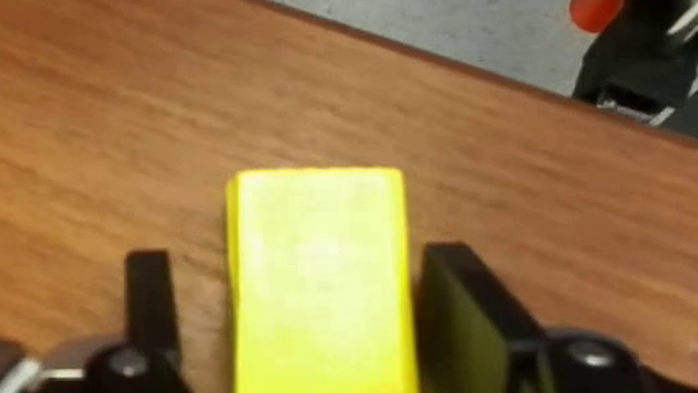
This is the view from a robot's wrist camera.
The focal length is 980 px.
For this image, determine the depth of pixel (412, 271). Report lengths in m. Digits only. 0.186
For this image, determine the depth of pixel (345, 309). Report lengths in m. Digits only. 0.161
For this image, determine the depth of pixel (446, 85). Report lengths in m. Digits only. 0.197
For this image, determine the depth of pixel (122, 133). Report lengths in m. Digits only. 0.188
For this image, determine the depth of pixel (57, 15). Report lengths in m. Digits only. 0.194
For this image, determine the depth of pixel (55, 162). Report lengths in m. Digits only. 0.185
